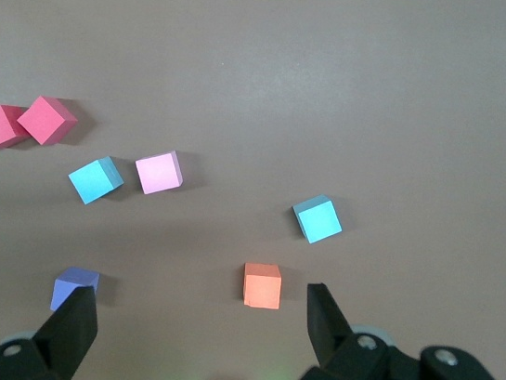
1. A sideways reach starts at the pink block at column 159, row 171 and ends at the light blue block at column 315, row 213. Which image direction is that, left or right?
right
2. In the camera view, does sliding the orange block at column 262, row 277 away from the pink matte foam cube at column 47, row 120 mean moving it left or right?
right
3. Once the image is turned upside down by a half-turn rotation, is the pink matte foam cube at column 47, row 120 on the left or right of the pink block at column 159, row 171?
right
